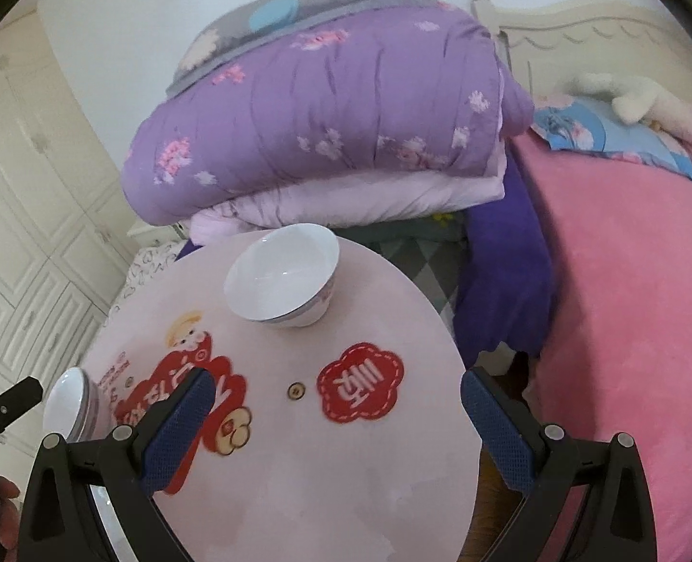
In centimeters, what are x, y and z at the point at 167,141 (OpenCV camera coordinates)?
(-40.8, -32.4, 53.7)

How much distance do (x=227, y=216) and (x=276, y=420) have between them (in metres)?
0.58

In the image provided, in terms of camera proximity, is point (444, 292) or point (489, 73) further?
point (444, 292)

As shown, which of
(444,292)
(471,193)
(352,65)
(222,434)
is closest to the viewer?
(222,434)

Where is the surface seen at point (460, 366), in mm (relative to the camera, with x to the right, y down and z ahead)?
(91, 67, 216)

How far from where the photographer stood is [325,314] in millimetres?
292

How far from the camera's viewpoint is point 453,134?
1.302 feet

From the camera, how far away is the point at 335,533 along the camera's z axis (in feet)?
0.51

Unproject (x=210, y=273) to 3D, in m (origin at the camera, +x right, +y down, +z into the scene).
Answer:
(-0.197, -0.011, 0.398)

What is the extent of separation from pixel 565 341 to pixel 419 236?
0.45m

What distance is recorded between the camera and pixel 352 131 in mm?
435

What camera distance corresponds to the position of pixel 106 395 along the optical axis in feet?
0.97

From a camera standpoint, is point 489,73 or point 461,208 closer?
point 489,73

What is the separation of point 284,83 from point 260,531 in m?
0.60

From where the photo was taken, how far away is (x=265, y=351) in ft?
0.93

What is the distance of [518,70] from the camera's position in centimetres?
68.1

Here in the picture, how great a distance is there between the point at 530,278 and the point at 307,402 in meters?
0.42

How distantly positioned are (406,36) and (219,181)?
454 mm

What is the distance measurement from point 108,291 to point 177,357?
5.589 feet

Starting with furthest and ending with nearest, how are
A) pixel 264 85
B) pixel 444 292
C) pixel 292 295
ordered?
pixel 444 292 > pixel 264 85 > pixel 292 295

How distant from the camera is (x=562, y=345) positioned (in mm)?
407

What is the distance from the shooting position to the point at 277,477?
194 millimetres
